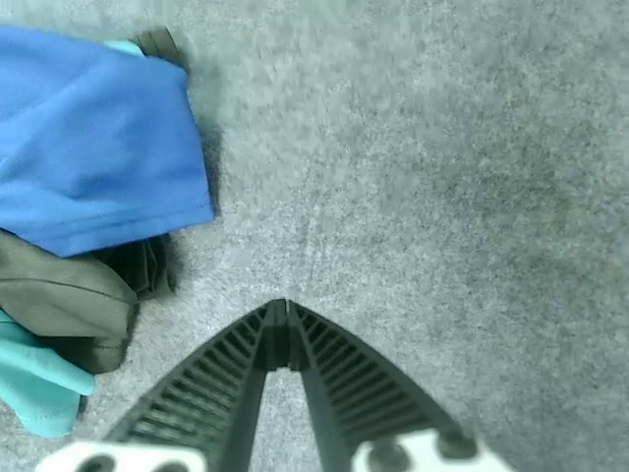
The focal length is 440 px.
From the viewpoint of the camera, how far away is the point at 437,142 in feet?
0.850

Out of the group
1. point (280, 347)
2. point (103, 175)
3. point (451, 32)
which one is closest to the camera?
point (280, 347)

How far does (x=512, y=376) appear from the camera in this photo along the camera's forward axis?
258mm

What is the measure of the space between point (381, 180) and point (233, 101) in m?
0.101

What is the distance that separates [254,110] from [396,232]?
0.112 meters

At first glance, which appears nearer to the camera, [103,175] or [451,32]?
[103,175]

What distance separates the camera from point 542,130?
0.255m

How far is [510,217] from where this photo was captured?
10.11 inches

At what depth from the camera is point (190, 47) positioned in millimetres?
270

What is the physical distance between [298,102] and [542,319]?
190 mm

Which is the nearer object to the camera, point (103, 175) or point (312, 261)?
point (103, 175)

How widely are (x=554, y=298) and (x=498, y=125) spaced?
10.4cm

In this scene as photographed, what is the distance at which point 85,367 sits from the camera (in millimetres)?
260

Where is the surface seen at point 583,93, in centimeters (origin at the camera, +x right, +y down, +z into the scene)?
(15.4, -8.1, 25.2)

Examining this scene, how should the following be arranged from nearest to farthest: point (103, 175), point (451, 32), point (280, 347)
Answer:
point (280, 347)
point (103, 175)
point (451, 32)

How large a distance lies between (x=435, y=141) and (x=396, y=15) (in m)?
0.077

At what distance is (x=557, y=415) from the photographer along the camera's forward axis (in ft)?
0.843

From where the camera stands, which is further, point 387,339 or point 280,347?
point 387,339

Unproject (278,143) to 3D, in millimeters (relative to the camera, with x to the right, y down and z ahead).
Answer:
(-20, -56, 265)

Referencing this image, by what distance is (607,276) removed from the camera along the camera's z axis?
0.253 metres

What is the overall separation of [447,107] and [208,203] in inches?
5.90

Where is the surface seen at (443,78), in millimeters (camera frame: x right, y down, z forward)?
(76, -92, 259)

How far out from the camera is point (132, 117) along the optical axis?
0.753 feet
